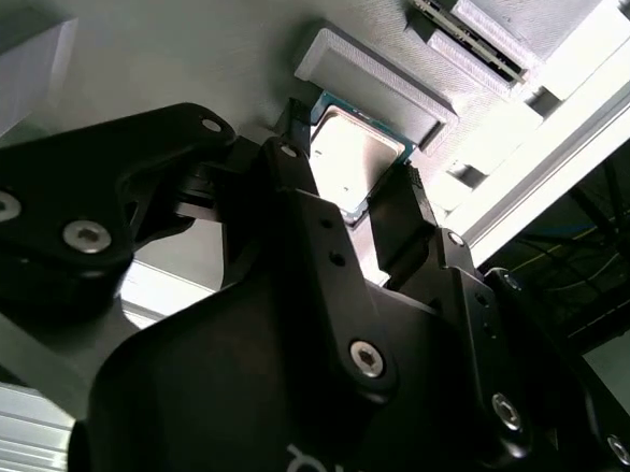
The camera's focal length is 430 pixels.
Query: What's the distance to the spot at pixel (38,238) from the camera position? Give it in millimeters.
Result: The estimated depth of the spot at pixel (38,238) from the camera is 61 mm.
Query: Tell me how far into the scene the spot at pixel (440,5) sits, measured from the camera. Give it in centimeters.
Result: The estimated depth of the spot at pixel (440,5) from the camera is 11.8 cm.
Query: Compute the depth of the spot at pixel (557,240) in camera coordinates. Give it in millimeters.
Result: The spot at pixel (557,240) is at a depth of 970 mm.
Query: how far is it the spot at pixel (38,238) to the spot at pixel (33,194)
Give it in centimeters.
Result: Between the spot at pixel (38,238) and the spot at pixel (33,194), the distance is 1.0 cm.
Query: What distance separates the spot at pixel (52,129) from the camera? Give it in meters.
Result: The depth of the spot at pixel (52,129) is 0.159 m.
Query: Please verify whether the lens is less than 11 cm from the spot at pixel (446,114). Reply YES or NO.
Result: NO.
